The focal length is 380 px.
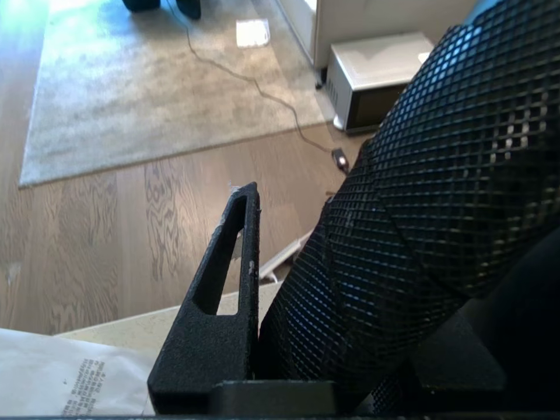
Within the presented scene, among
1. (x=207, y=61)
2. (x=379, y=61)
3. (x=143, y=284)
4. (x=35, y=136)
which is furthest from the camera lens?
(x=207, y=61)

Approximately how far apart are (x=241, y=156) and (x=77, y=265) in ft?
2.965

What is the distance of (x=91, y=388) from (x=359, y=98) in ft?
5.120

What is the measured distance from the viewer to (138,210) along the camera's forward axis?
1.723 meters

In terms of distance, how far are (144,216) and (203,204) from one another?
10.81 inches

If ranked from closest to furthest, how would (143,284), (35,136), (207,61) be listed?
(143,284)
(35,136)
(207,61)

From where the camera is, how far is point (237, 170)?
183.3cm

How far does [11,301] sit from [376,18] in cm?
204.8

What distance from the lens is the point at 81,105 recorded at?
7.067 feet

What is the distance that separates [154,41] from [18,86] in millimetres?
894

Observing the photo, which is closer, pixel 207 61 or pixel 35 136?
pixel 35 136

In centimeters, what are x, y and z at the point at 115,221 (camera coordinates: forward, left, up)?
(169.2, 75.7, -5.2)

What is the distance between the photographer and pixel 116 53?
95.68 inches

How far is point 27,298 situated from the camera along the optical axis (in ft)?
4.868

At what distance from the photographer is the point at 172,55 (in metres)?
2.396

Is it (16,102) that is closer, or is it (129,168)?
(129,168)

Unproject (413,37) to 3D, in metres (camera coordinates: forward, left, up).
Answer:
(1.869, -0.657, 0.854)

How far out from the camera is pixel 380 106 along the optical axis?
5.806 feet

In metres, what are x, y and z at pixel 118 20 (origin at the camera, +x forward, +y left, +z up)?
(2.665, 1.169, 1.368)

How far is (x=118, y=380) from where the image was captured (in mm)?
476

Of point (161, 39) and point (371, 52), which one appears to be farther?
point (161, 39)

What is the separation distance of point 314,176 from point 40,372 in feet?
4.724

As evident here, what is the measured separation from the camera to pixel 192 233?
164.4cm
